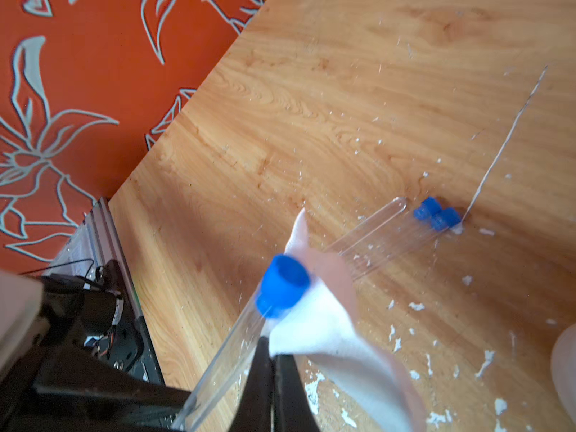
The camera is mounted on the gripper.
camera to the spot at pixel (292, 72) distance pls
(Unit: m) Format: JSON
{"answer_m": 0.417}

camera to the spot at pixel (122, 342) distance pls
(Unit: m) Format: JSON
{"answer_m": 0.350}

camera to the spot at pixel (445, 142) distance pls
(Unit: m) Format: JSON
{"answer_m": 0.262}

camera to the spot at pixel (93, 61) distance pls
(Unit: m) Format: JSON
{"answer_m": 0.454}

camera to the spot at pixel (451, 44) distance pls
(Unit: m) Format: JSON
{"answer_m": 0.301}

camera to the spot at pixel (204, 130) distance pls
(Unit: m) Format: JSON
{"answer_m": 0.477}

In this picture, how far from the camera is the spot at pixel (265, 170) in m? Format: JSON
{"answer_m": 0.362}

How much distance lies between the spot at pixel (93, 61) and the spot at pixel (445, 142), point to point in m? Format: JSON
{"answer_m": 0.625}

